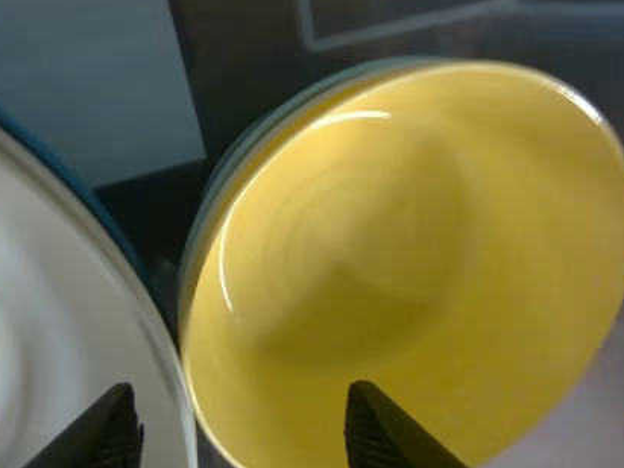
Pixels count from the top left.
How far away from the viewer does the spot at x=53, y=131 sit? No need to be exact. -> 14 cm
Range to the spot at x=371, y=373? No need to be exact. -> 17 cm
Quick one: depth of the spot at x=302, y=374? No need to be exact. -> 17 cm
